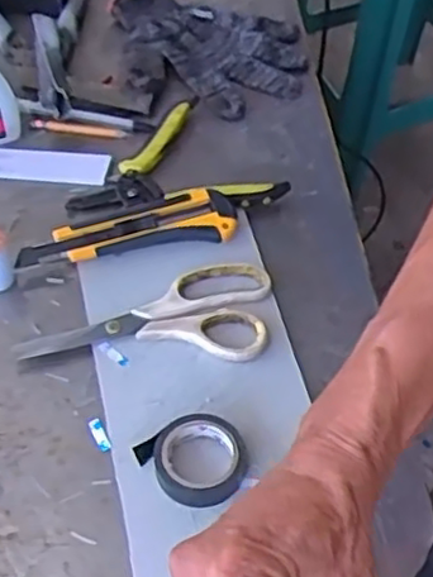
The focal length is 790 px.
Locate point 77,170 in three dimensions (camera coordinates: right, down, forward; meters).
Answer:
(-0.115, -0.097, 0.668)

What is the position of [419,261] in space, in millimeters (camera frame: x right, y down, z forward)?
(91, -11, 359)

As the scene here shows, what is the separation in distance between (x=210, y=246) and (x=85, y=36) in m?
0.29

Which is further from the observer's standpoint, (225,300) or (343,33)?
(343,33)

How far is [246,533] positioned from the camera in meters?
0.29

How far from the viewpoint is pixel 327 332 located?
0.58 metres

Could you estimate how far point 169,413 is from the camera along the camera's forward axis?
521 millimetres

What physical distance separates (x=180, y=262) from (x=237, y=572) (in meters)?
0.35

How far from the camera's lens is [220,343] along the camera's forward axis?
0.56 metres

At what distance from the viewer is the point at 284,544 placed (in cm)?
29.0

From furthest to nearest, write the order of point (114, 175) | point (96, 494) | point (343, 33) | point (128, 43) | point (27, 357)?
point (343, 33), point (128, 43), point (114, 175), point (27, 357), point (96, 494)

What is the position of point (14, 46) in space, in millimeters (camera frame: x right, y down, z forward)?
(-186, -220, 756)

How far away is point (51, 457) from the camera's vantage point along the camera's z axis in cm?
50.8

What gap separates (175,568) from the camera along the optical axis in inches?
11.94

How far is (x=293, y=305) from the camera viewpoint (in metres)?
0.59

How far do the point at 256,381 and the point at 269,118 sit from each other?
0.28m

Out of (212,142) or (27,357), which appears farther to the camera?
(212,142)

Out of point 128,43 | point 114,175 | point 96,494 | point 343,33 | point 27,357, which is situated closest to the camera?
point 96,494

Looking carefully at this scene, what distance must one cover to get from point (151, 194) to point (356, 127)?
100.0 centimetres

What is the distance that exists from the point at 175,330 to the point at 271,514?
266 millimetres

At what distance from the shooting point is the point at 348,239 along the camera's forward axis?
0.65 m

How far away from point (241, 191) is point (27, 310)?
0.638 ft

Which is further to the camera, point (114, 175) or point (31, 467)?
point (114, 175)
